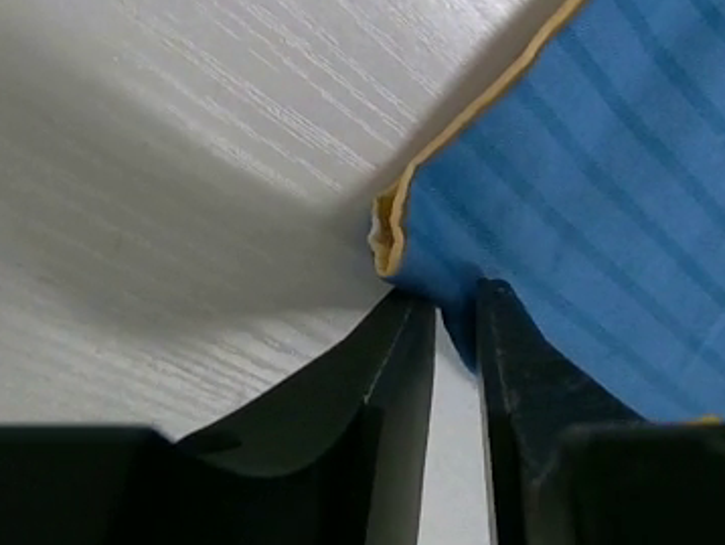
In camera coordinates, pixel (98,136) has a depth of 12.0cm.
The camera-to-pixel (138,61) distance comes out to 11.6cm.
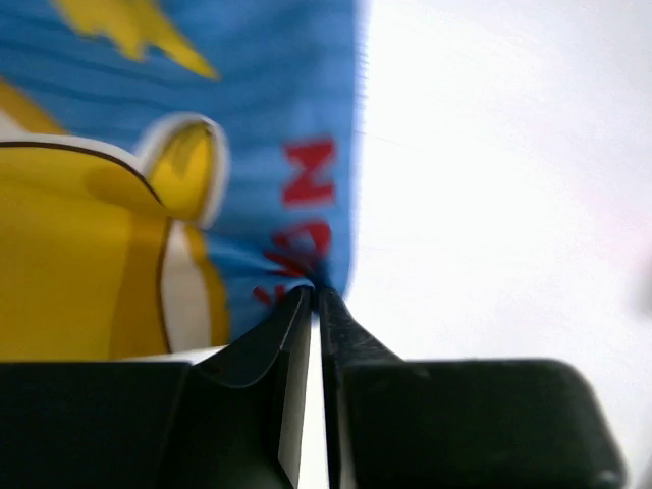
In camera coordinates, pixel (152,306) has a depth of 16.5cm.
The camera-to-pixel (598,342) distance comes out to 35.3cm.
